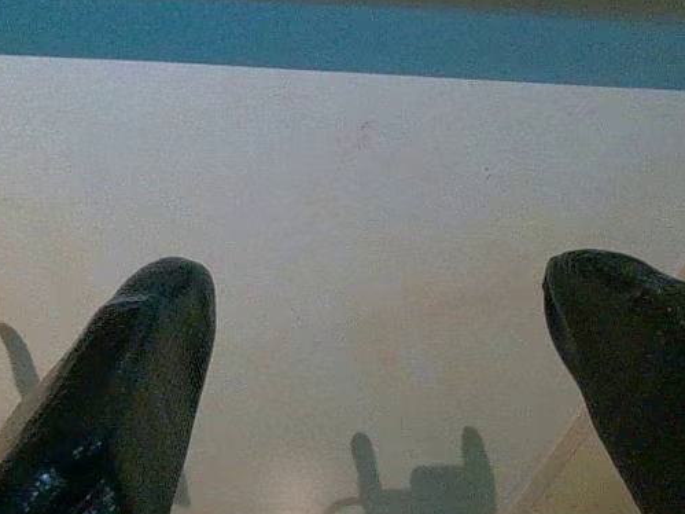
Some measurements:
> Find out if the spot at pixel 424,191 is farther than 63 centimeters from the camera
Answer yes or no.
no
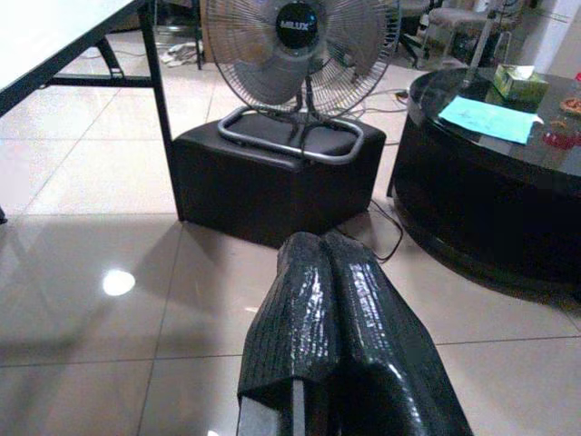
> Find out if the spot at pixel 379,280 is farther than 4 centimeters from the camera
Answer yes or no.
yes
